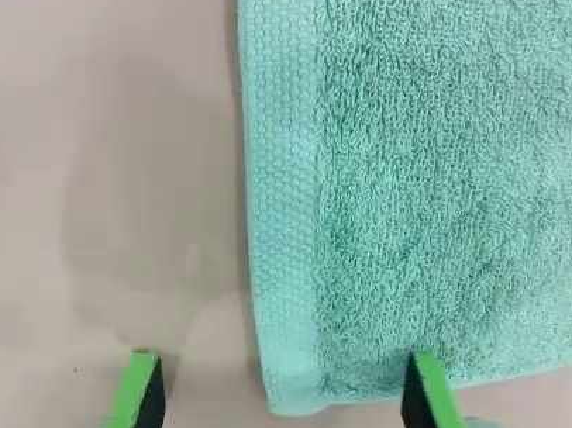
estimated depth of point (433, 27): 11.6cm
distance from camera to point (133, 268): 13.0cm
point (235, 248) observed depth: 13.1cm
point (235, 248) → point (133, 268) length: 2.8cm
point (467, 183) distance to camera: 13.2cm
point (321, 61) depth: 11.7cm
